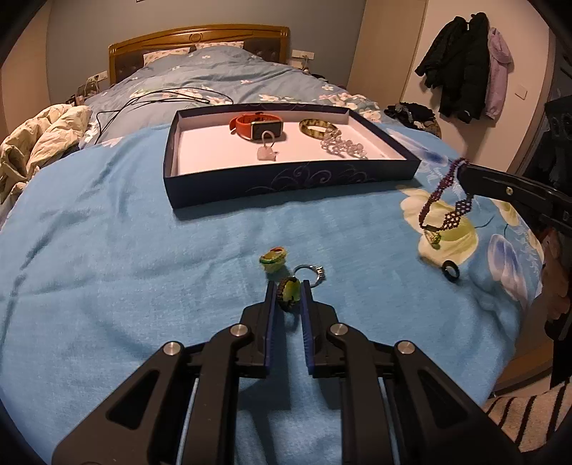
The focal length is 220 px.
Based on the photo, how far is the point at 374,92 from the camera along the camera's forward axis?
1874 millimetres

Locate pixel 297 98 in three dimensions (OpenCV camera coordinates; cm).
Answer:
(4.7, -58.1, 84.1)

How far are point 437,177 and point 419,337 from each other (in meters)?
0.28

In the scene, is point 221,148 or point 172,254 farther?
point 221,148

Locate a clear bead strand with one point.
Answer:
[343,145]

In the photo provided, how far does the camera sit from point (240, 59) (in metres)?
1.33

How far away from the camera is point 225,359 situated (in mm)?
62

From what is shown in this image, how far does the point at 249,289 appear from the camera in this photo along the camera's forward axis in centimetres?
13.4

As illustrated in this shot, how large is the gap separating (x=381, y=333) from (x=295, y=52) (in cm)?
259.1

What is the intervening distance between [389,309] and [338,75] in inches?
111.35

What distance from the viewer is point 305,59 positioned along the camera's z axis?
1.88 meters

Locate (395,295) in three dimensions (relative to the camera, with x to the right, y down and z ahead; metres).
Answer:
(0.079, 0.048, 0.143)

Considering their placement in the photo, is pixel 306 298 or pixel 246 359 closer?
pixel 246 359

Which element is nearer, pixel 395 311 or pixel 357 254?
pixel 395 311

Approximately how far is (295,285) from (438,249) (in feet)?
0.51

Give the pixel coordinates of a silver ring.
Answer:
(312, 274)

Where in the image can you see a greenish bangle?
(318, 127)

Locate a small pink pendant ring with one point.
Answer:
(267,150)

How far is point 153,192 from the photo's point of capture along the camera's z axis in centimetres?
17.9

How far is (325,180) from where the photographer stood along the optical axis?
0.21 meters

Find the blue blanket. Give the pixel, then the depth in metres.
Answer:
(143,250), 0.137 metres

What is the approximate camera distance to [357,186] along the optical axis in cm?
22.8

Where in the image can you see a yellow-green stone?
(290, 294)
